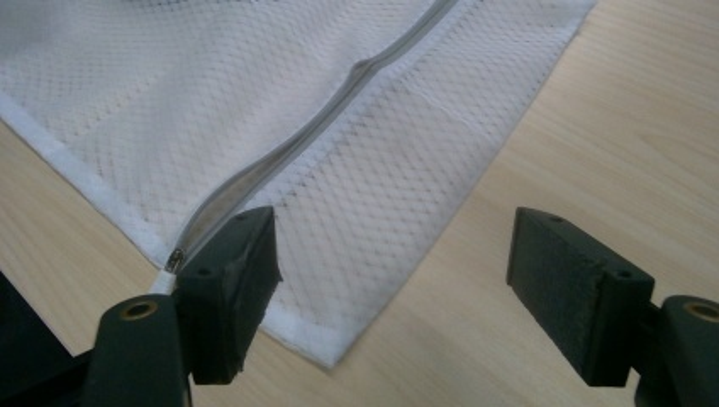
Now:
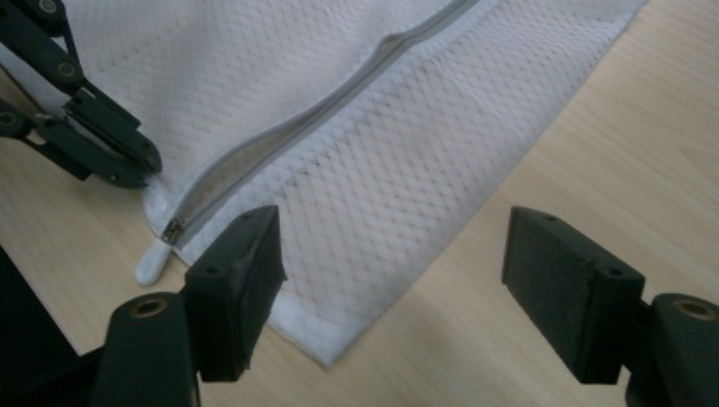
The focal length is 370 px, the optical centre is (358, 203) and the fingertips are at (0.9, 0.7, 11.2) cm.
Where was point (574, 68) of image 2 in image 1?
[533, 72]
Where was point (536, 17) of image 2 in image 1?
[494, 30]
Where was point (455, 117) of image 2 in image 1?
[426, 129]
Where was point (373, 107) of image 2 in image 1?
[350, 128]
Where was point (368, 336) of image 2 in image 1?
[366, 338]
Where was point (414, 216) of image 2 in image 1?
[398, 222]
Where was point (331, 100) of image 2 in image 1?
[311, 127]
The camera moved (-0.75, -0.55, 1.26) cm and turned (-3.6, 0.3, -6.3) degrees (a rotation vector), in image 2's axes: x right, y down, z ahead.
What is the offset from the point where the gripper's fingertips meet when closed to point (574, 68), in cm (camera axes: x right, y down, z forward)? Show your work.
Same point in image 1: (533, 72)
Lens distortion: small
Corrected for the turn = (533, 72) rotated by (3.6, -0.3, 6.3) degrees = (549, 66)
Disparity in x = 549 − 574 = -25 px
Pixels from centre = 549 − 358 = 191 px
Depth = (focal length × move right − pixels from centre × move ahead) / disparity = (370 × (-0.75) − 191 × 1.26) / (-25) = (-277.5 − 240.66) / (-25) = -518.16 / (-25) = 20.7 cm
Right of the camera = (x − centre x) × depth / focal length = (574 − 358) × 20.7 / 370 = 12.1 cm
Down from the camera = (y − centre y) × depth / focal length = (68 − 203) × 20.7 / 370 = -7.6 cm
From the fingertips = (right, down, depth) − fingertips = (12.1, -7.6, 20.7) − (0.9, 0.7, 11.2) = (11.2, -8.3, 9.5) cm
Between the fingers? no
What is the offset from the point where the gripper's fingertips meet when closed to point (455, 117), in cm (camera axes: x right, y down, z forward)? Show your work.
Same point in image 1: (426, 129)
Lens distortion: small
Corrected for the turn = (426, 129) rotated by (3.6, -0.3, 6.3) degrees = (434, 113)
Disparity in x = 434 − 455 = -21 px
Pixels from centre = 434 − 358 = 76 px
Depth = (focal length × move right − pixels from centre × move ahead) / disparity = (370 × (-0.75) − 76 × 1.26) / (-21) = (-277.5 − 95.76) / (-21) = -373.26 / (-21) = 17.8 cm
Right of the camera = (x − centre x) × depth / focal length = (455 − 358) × 17.8 / 370 = 4.7 cm
Down from the camera = (y − centre y) × depth / focal length = (117 − 203) × 17.8 / 370 = -4.1 cm
From the fingertips = (right, down, depth) − fingertips = (4.7, -4.1, 17.8) − (0.9, 0.7, 11.2) = (3.8, -4.8, 6.6) cm
Between the fingers? no
